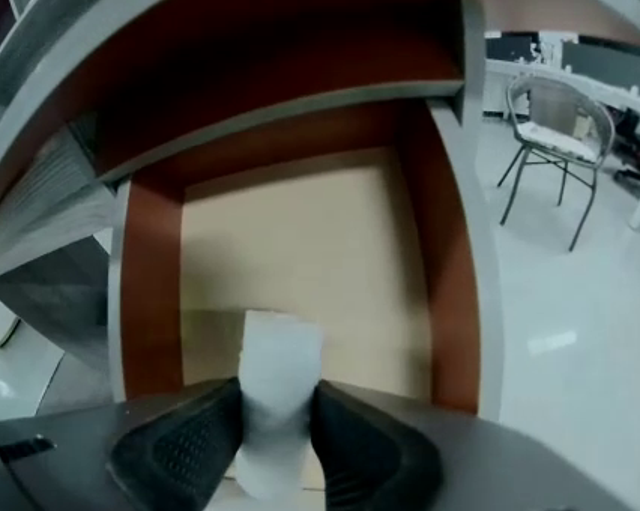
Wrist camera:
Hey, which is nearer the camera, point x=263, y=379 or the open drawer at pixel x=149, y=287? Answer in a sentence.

Out of point x=263, y=379 and the open drawer at pixel x=149, y=287, closest to the camera is point x=263, y=379.

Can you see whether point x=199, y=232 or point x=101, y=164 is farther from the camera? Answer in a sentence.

From the camera's viewpoint, the farther of point x=199, y=232 and point x=101, y=164 is point x=199, y=232.

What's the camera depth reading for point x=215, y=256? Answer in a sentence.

Point x=215, y=256 appears at a camera distance of 14.6 centimeters.

